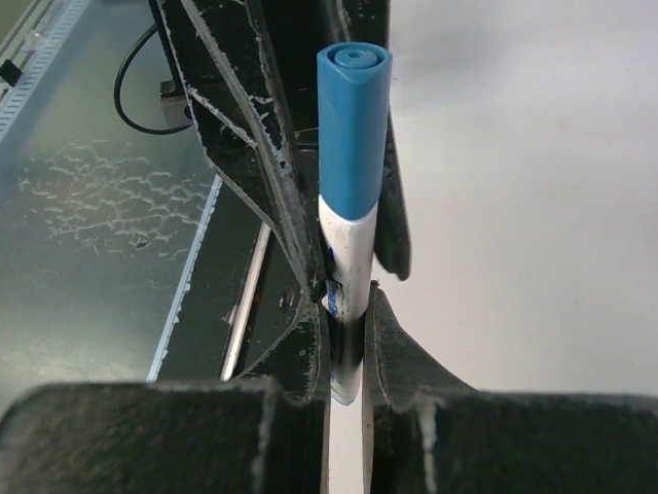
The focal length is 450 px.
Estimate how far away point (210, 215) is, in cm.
46.5
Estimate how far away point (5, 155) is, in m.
0.57
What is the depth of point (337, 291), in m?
0.11
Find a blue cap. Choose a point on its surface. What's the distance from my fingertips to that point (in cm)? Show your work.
Where the fingertips would meet: pixel (349, 297), depth: about 14.9 cm
Blue cap: pixel (355, 64), depth: about 6.8 cm
Ahead = object depth - fingertip depth = 6.8 - 14.9 = -8.1 cm
Right of the fingertips: about 0.2 cm
Down from the fingertips: about -4.5 cm
Straight-line distance = sqrt(ahead^2 + right^2 + down^2) = sqrt((-8.1)^2 + 0.2^2 + (-4.5)^2) = 9.3 cm
